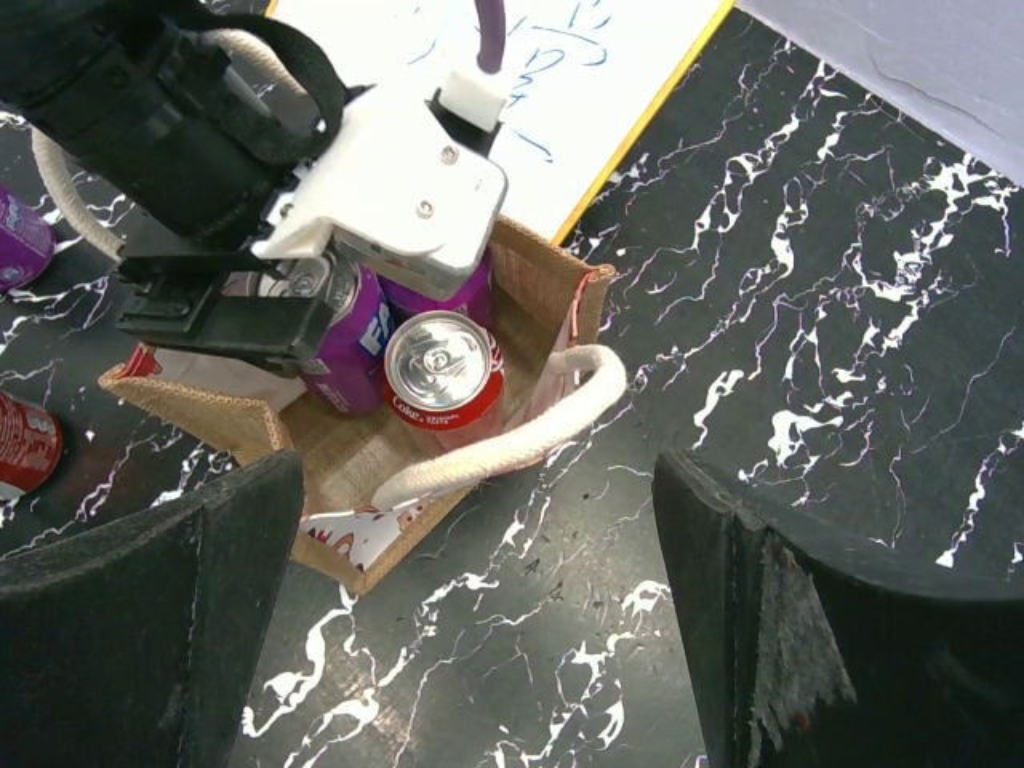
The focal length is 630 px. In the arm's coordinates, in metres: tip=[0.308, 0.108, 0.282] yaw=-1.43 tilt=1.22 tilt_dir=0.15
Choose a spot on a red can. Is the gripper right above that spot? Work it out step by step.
Red can: at (29, 431)
Spot straight below the gripper: (482, 485)
Error right in the picture ≈ -0.283 m
Error up in the picture ≈ 0.070 m
Picture right, in the arm's axes = (cos(yaw), sin(yaw)) = (cos(-1.43), sin(-1.43)) = (0.140, -0.990)
Picture up, in the arm's axes = (-sin(yaw), cos(yaw)) = (0.990, 0.140)
Move = error right × picture right + error up × picture up = -0.283 × (0.140, -0.990) + 0.070 × (0.990, 0.140) = (0.030, 0.290) m
New position = tip + move = (0.308, 0.108) + (0.030, 0.290) = (0.338, 0.398) m
Distance to move = √(0.030² + 0.290²) = 0.292 m
Lined up (within 0.02 m)? 0.292 ≥ 0.02, so no
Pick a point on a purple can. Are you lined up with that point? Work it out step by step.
Purple can: at (26, 236)
Spot straight below the gripper: (482, 485)
Error right in the picture ≈ -0.319 m
Error up in the picture ≈ 0.209 m
Picture right, in the arm's axes = (cos(yaw), sin(yaw)) = (cos(-1.43), sin(-1.43)) = (0.140, -0.990)
Picture up, in the arm's axes = (-sin(yaw), cos(yaw)) = (0.990, 0.140)
Move = error right × picture right + error up × picture up = -0.319 × (0.140, -0.990) + 0.209 × (0.990, 0.140) = (0.162, 0.345) m
New position = tip + move = (0.308, 0.108) + (0.162, 0.345) = (0.470, 0.453) m
Distance to move = √(0.162² + 0.345²) = 0.381 m
Lined up (within 0.02 m)? 0.381 ≥ 0.02, so no
